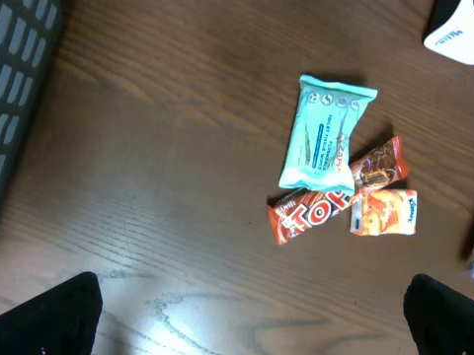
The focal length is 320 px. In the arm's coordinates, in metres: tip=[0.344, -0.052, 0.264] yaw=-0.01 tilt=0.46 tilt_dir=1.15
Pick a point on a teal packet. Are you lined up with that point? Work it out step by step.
Teal packet: pixel (333, 102)
Going straight down, the gripper lands at: (202, 198)
Offset right in the picture ≈ 0.137 m
Offset up in the picture ≈ 0.107 m
Picture right, in the arm's axes = (cos(yaw), sin(yaw)) = (cos(-0.01), sin(-0.01)) = (1.000, -0.010)
Picture up, in the arm's axes = (-sin(yaw), cos(yaw)) = (0.010, 1.000)
Move = offset right * picture right + offset up * picture up = 0.137 * (1.000, -0.010) + 0.107 * (0.010, 1.000) = (0.138, 0.106) m
Target = tip + move = (0.344, -0.052) + (0.138, 0.106) = (0.482, 0.054) m
Distance to move = sqrt(0.138^2 + 0.106^2) = 0.174 m
Lined up (within 0.02 m)? 0.174 >= 0.02, so no
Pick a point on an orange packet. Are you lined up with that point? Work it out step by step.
Orange packet: pixel (383, 208)
Going straight down, the gripper lands at: (202, 198)
Offset right in the picture ≈ 0.206 m
Offset up in the picture ≈ -0.010 m
Picture right, in the arm's axes = (cos(yaw), sin(yaw)) = (cos(-0.01), sin(-0.01)) = (1.000, -0.010)
Picture up, in the arm's axes = (-sin(yaw), cos(yaw)) = (0.010, 1.000)
Move = offset right * picture right + offset up * picture up = 0.206 * (1.000, -0.010) + (-0.010) * (0.010, 1.000) = (0.206, -0.012) m
Target = tip + move = (0.344, -0.052) + (0.206, -0.012) = (0.550, -0.064) m
Distance to move = sqrt(0.206^2 + (-0.012)^2) = 0.206 m
Lined up (within 0.02 m)? 0.206 >= 0.02, so no
